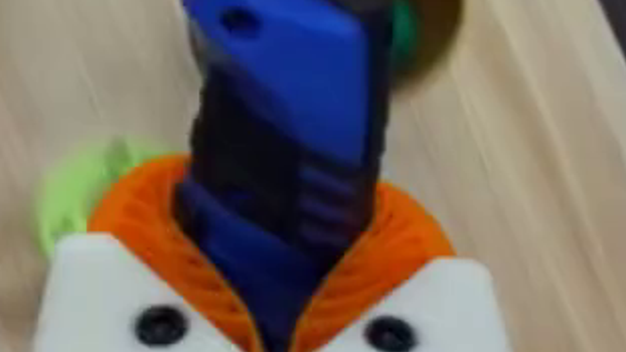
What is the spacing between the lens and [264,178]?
15.3 centimetres

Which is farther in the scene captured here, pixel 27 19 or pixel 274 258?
pixel 27 19

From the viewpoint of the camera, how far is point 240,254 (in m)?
0.158

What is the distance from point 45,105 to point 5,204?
2.30 inches

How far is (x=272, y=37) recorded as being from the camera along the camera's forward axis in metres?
0.143

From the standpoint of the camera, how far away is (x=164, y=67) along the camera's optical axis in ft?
1.399

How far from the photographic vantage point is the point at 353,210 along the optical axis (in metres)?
0.154

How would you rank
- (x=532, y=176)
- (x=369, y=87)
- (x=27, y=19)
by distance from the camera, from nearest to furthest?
(x=369, y=87) < (x=27, y=19) < (x=532, y=176)

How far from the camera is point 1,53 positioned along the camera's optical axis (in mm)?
394

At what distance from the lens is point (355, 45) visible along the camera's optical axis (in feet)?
0.471

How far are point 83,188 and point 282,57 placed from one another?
0.876 ft

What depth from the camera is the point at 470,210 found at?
0.489m

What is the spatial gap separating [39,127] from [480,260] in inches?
11.22

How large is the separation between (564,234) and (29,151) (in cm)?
34.9

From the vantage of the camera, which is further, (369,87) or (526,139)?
(526,139)

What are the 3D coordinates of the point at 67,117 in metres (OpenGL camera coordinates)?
(-0.138, 0.033, -0.403)

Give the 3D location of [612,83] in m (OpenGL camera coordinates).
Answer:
(0.214, 0.067, -0.543)

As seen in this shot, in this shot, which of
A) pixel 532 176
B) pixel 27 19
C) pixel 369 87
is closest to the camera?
pixel 369 87

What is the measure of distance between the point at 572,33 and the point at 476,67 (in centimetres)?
8.7

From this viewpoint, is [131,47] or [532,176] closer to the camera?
[131,47]

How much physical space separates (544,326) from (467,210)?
92 millimetres

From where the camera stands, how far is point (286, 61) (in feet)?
0.472

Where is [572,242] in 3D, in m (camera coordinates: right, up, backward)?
(0.174, -0.044, -0.515)
